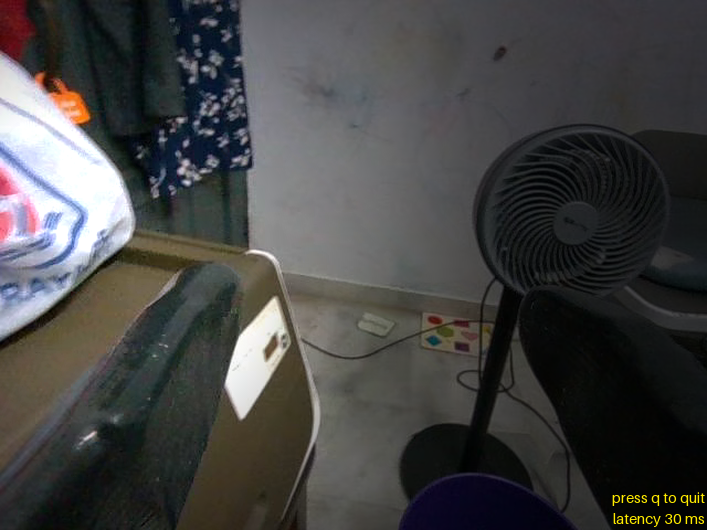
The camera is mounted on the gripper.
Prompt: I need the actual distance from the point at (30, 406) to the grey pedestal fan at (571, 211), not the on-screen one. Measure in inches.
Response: 25.0

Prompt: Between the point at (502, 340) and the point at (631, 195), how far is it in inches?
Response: 13.1

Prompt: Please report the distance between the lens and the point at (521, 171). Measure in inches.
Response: 24.5

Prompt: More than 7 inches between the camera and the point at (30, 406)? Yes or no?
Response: yes

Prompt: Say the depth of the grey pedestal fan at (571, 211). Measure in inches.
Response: 24.6

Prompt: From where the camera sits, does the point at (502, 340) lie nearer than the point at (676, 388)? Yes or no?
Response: no

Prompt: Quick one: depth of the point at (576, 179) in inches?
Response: 24.6

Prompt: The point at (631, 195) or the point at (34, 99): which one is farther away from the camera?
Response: point at (631, 195)

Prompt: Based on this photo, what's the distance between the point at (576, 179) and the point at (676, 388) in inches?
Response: 25.2

